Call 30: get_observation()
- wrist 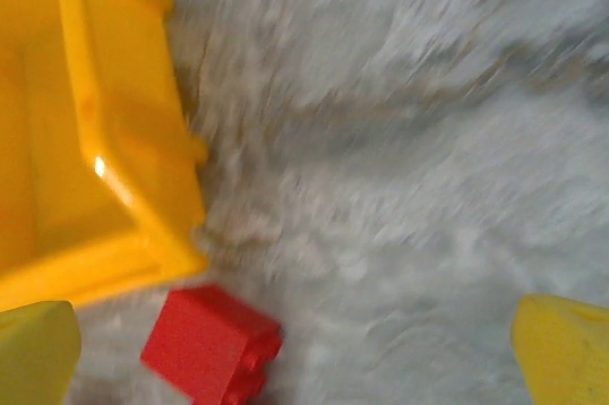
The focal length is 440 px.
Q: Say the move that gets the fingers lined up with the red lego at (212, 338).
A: 30mm left / 60mm down
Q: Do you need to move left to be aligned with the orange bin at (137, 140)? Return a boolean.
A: true
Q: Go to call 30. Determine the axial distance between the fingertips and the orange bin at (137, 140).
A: 90mm
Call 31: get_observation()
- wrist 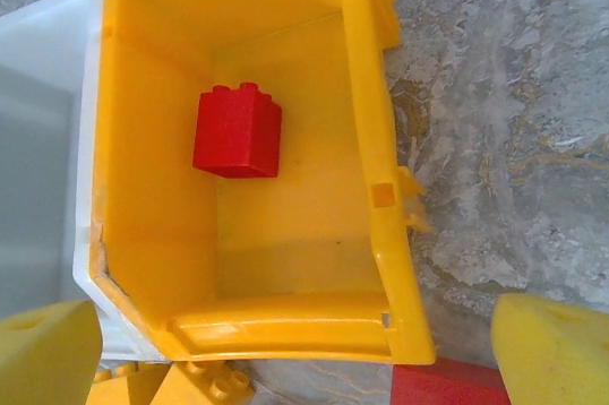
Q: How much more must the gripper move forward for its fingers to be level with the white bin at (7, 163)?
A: 165mm
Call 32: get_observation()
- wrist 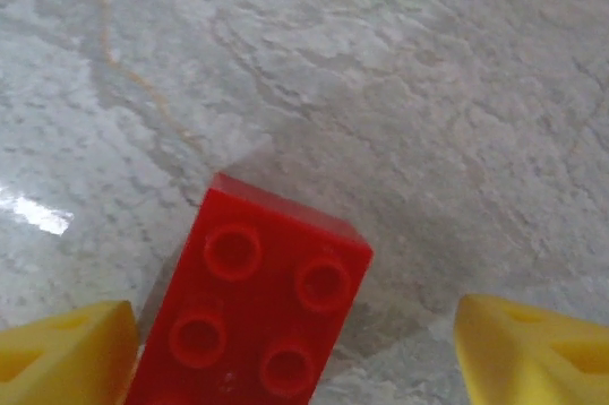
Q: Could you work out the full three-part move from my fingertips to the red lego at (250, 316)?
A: 8mm left / 14mm up / 12mm back
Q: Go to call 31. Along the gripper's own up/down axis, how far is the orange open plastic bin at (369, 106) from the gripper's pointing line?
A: 25mm up
